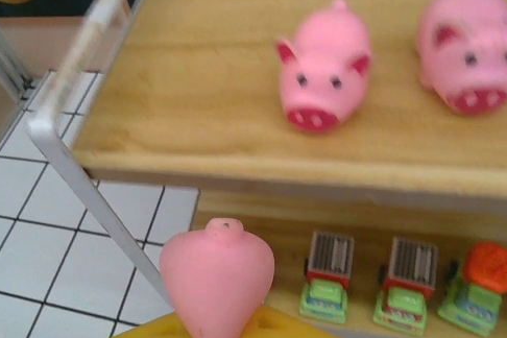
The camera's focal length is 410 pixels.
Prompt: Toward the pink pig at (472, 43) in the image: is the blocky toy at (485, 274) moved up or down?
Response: up

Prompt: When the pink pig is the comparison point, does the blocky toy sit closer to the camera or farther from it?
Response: farther

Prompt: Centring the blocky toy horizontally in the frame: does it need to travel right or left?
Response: left

